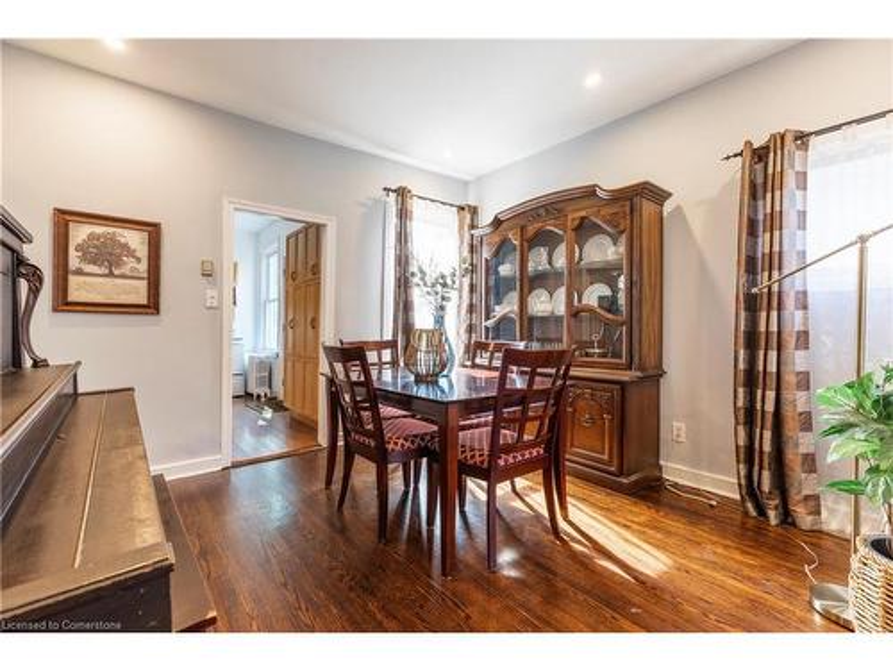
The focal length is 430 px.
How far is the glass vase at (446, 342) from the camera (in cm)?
239.6
